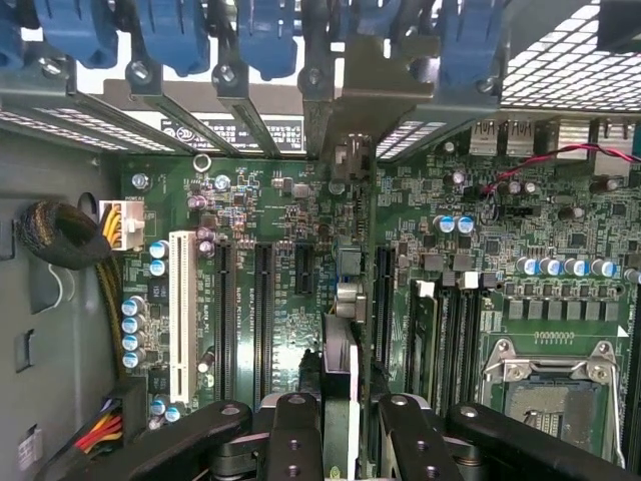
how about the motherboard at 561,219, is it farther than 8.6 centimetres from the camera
yes
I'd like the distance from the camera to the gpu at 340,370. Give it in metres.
around 0.125 metres
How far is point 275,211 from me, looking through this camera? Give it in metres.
around 0.203 metres
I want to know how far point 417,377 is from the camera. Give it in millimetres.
around 210 millimetres
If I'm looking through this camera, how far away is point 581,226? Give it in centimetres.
around 20.7 centimetres
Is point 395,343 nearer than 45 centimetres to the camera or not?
yes
